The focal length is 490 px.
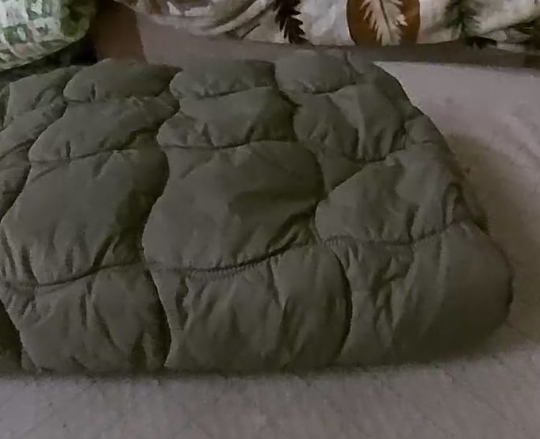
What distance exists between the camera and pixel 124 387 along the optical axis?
11.36 inches

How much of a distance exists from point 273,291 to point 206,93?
20.6 centimetres

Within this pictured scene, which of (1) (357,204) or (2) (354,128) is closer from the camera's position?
(1) (357,204)

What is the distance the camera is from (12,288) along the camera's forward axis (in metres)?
0.25

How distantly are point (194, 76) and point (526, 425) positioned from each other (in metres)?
0.37

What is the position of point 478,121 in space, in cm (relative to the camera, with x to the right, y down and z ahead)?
(24.8, -12.4, 53.9)

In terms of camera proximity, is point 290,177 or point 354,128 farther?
point 354,128

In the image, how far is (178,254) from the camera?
25.7 cm

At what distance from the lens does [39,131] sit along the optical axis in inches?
13.84

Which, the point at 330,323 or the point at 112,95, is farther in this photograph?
the point at 112,95

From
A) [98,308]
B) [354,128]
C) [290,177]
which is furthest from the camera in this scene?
[354,128]

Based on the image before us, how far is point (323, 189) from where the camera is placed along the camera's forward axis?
11.82 inches

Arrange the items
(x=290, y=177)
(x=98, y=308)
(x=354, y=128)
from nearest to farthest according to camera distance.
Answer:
(x=98, y=308)
(x=290, y=177)
(x=354, y=128)

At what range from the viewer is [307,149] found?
324 millimetres

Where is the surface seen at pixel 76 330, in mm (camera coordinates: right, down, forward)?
(-107, 60, 251)

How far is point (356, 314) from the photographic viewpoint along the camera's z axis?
0.827ft

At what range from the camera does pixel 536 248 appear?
1.207 feet

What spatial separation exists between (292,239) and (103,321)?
11.2 centimetres

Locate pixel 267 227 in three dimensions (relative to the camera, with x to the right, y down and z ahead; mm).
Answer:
(-1, 4, 264)

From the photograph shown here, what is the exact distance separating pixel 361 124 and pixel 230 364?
0.658ft

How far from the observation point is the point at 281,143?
0.32 m

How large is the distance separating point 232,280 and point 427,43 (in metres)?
0.59

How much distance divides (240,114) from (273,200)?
0.303 ft
